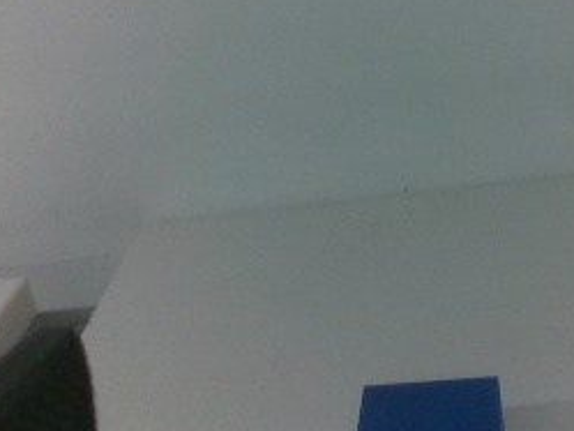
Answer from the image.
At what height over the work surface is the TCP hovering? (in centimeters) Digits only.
20.3

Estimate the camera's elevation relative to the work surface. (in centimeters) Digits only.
27.6

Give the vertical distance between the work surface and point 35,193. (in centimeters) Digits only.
2.8

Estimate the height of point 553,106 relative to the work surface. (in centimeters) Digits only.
4.7

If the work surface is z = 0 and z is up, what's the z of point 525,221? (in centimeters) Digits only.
0.0

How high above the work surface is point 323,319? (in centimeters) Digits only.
0.0

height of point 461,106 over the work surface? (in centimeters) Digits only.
5.3

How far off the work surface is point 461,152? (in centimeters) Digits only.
2.3

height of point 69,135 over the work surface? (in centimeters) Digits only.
6.4

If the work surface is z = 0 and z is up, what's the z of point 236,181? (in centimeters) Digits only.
2.1

